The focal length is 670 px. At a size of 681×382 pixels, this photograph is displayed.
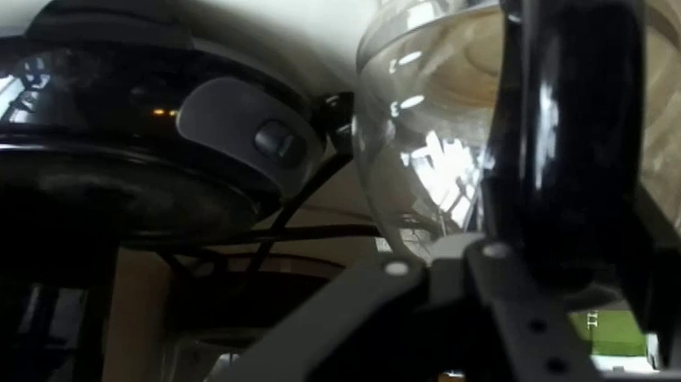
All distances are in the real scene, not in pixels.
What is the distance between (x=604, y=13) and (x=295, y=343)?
8.6 centimetres

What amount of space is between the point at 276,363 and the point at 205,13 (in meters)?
0.18

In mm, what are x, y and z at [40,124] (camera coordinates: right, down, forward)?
(-99, -23, 241)

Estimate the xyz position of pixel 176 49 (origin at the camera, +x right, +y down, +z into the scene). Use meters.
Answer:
(-0.055, -0.049, 0.236)

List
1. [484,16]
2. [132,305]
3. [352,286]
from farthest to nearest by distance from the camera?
1. [132,305]
2. [484,16]
3. [352,286]

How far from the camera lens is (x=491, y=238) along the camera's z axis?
12.8cm

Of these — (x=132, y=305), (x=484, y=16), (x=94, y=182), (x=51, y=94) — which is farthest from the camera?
(x=132, y=305)

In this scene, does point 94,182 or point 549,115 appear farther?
point 94,182

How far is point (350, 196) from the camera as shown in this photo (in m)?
0.44

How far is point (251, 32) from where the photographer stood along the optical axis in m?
0.26

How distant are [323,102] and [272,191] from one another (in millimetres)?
44

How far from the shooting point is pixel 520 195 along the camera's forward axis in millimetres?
144

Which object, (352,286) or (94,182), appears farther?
(94,182)

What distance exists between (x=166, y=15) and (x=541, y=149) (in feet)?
0.51

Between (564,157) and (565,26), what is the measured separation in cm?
2.7

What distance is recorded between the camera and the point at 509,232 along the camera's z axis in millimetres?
136

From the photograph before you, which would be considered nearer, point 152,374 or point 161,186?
point 161,186

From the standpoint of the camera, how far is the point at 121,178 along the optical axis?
0.27m

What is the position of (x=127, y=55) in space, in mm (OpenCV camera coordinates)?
(-70, -46, 234)

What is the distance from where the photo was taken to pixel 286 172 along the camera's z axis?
0.28 m

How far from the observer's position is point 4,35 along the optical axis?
23.4cm

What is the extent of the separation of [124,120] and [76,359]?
158 millimetres

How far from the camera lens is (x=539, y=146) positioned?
13.5 centimetres
